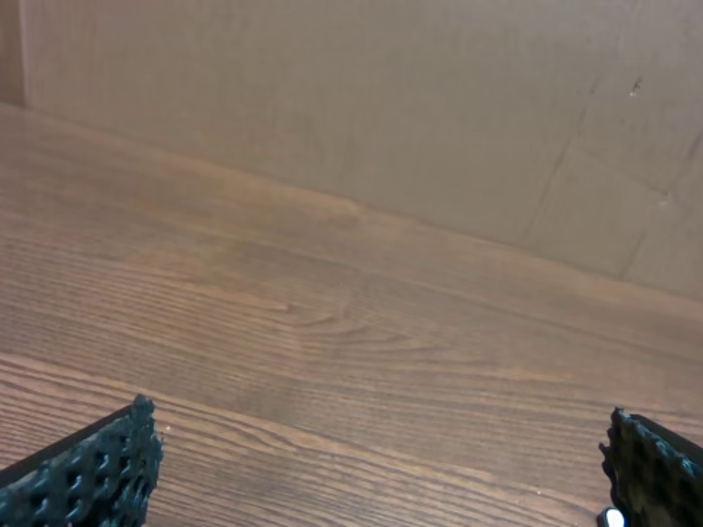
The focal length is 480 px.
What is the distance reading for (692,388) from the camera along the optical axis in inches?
17.10

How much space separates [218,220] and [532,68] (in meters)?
0.39

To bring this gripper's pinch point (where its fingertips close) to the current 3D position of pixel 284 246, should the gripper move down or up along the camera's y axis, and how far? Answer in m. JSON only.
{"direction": "up", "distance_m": 0.051}

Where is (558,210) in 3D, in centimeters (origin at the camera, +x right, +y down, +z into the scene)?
(26.9, -6.9, 59.8)

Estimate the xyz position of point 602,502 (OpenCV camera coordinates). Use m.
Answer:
(0.166, 0.159, 0.301)

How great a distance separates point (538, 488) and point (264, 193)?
1.410ft

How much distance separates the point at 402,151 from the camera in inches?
23.36

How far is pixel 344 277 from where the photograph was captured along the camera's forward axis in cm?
46.6

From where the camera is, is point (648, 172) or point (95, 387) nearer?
point (95, 387)

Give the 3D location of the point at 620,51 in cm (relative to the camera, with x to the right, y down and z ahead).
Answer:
(30.1, -23.7, 50.7)

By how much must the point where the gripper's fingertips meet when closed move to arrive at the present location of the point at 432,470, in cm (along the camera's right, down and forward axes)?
(4.5, 9.7, 20.2)

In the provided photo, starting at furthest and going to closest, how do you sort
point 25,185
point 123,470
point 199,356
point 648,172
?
point 648,172, point 25,185, point 199,356, point 123,470

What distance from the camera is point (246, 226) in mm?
507

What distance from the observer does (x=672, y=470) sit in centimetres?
7.1

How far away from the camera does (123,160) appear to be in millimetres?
572

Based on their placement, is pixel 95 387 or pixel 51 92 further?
pixel 51 92

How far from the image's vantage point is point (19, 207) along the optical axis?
44.5 centimetres

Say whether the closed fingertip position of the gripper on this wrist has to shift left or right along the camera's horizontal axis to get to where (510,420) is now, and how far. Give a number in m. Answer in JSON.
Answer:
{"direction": "right", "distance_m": 0.113}

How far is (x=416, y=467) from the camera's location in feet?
0.97

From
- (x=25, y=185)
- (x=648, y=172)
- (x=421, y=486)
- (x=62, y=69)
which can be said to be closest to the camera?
(x=421, y=486)

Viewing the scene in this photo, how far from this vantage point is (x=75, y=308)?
0.35 meters

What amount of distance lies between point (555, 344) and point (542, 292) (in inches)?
3.95

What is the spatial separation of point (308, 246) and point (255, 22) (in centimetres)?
27.0

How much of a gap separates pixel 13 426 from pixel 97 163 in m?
0.36

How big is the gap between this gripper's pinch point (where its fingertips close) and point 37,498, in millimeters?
56

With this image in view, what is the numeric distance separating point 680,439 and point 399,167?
1.805ft

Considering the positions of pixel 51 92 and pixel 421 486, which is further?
pixel 51 92
